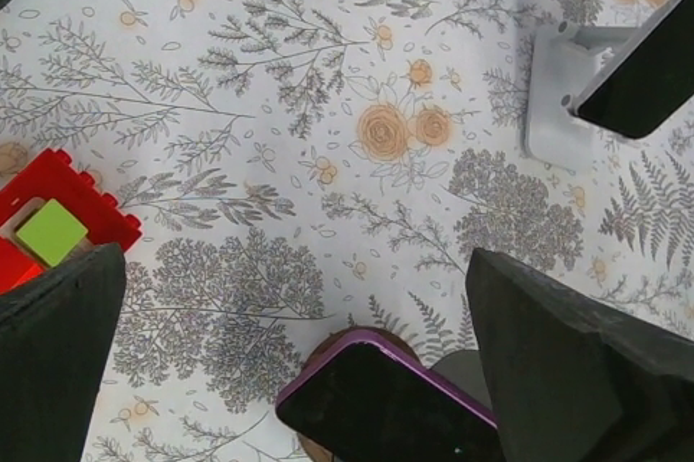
For the green block at (51, 231) to end up at the dark phone stand at (458, 366), does it shift right or left? Answer: right
To head to the green block at (51, 231), should the dark phone stand at (458, 366) move down or up in the image? Answer: up
